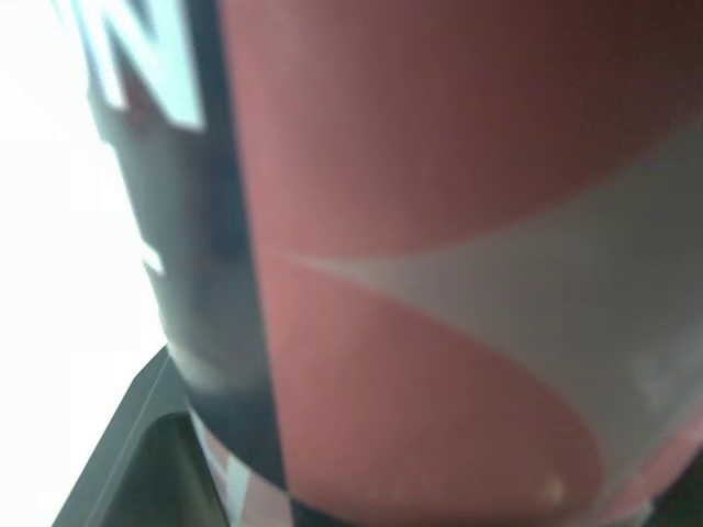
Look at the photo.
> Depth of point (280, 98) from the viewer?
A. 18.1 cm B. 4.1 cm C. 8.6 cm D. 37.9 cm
B. 4.1 cm
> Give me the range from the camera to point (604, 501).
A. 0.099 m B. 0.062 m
B. 0.062 m
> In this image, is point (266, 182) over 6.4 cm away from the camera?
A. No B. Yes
A. No
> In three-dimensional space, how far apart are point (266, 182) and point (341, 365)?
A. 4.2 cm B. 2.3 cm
B. 2.3 cm
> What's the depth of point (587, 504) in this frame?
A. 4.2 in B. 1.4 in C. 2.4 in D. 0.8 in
C. 2.4 in
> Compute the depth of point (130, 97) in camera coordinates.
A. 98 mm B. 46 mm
B. 46 mm
